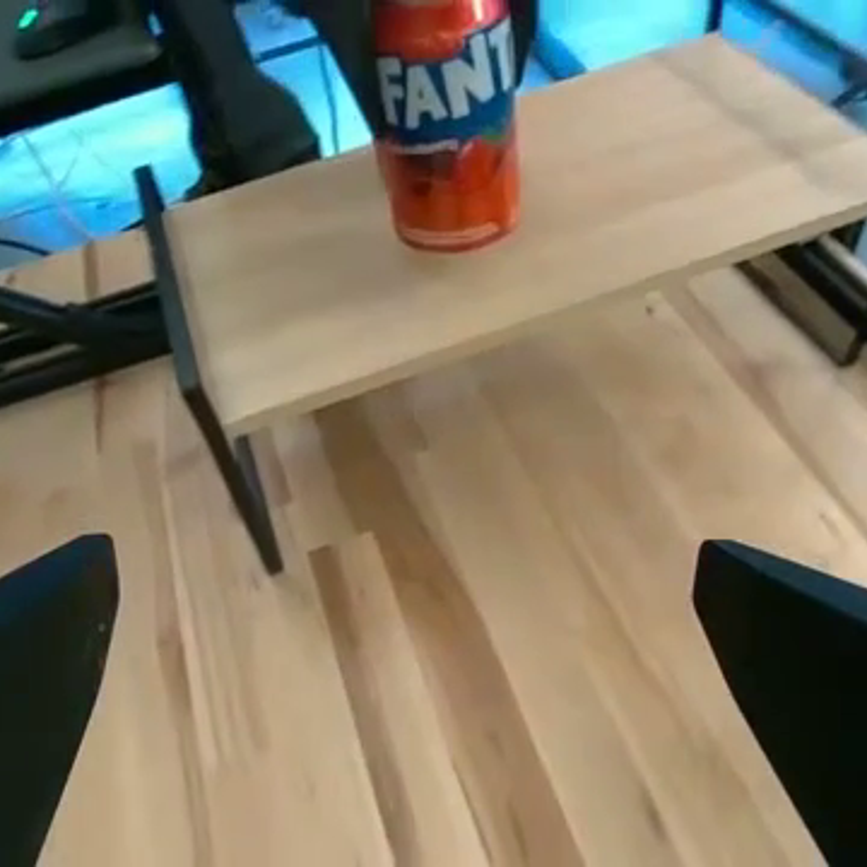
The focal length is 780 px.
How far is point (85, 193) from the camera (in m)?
2.359
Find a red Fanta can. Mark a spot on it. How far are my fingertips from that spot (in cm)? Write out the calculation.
Where the fingertips would meet: at (428, 567), depth: about 10.9 cm
Red Fanta can: at (446, 121), depth: about 34.8 cm
Ahead = object depth - fingertip depth = 34.8 - 10.9 = 23.9 cm
Right of the fingertips: about 3.1 cm
Down from the fingertips: about -15.8 cm
Total distance = sqrt(ahead^2 + right^2 + down^2) = sqrt(23.9^2 + 3.1^2 + (-15.8)^2) = 28.8 cm
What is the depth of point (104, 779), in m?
0.436
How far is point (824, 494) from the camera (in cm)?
46.9
